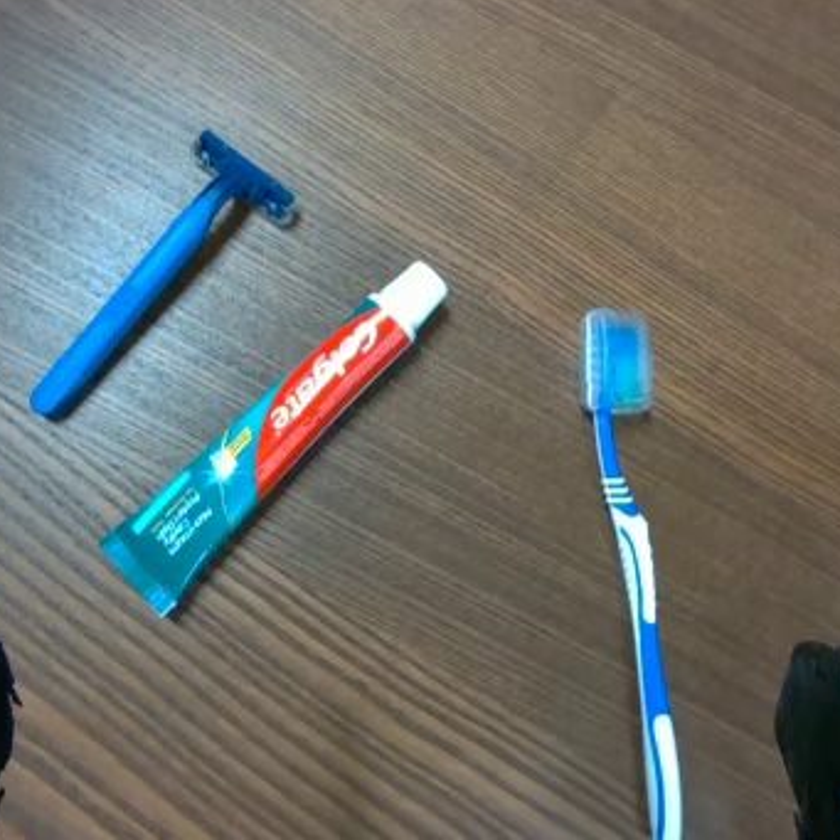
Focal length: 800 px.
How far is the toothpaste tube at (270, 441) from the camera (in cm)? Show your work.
Physical size: about 14.4 cm
Edge pixels: (131, 581), (438, 274)
Apparent size = sqrt((438 - 131)^2 + (581 - 274)^2) = 434 px
Depth = focal length * physical size / apparent size = 800 * 14.4 / 434 = 26.5 cm
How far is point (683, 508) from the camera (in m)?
0.289
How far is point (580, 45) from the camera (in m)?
0.313
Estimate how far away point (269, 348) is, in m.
0.284
